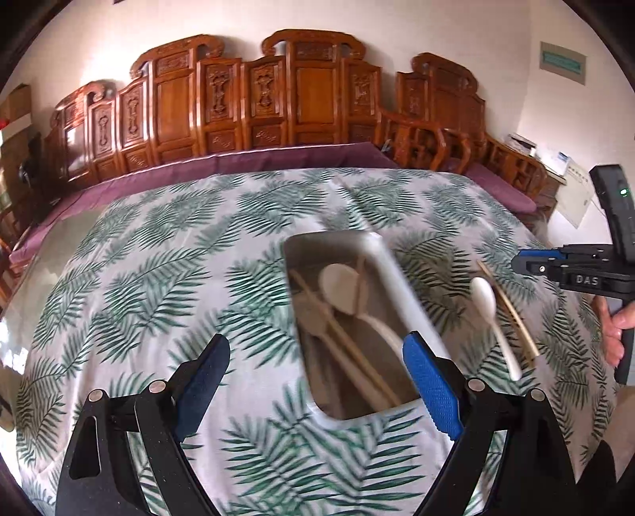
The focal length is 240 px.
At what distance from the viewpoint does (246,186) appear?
49.1 cm

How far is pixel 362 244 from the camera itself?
30.4 cm

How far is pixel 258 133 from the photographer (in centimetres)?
102.4

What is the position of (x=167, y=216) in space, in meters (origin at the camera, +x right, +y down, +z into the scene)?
(-0.296, -0.107, 0.411)

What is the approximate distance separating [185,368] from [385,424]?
0.610 ft

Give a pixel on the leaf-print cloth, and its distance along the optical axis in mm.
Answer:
(159,278), 296 mm

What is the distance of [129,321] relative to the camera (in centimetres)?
24.1

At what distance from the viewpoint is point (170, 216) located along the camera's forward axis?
1.342 ft

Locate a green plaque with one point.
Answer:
(562,62)

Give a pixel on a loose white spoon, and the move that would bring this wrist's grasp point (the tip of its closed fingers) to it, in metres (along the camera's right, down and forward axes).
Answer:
(490, 318), offset (0.240, 0.032, 0.141)

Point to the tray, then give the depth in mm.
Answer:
(401, 294), 252 mm

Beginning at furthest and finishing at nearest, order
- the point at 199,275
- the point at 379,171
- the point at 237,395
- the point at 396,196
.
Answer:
1. the point at 379,171
2. the point at 396,196
3. the point at 199,275
4. the point at 237,395

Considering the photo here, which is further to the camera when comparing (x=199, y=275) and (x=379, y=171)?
(x=379, y=171)

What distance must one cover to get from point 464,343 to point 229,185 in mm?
528

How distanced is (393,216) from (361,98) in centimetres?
97.2

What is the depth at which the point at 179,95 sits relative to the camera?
81.8 cm

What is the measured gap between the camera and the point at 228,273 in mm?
311

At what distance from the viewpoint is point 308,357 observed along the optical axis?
0.744ft

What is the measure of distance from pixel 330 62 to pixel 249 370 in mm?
1310

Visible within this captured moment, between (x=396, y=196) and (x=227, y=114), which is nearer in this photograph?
(x=396, y=196)

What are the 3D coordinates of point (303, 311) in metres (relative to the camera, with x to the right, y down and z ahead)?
(-0.015, 0.043, 0.250)
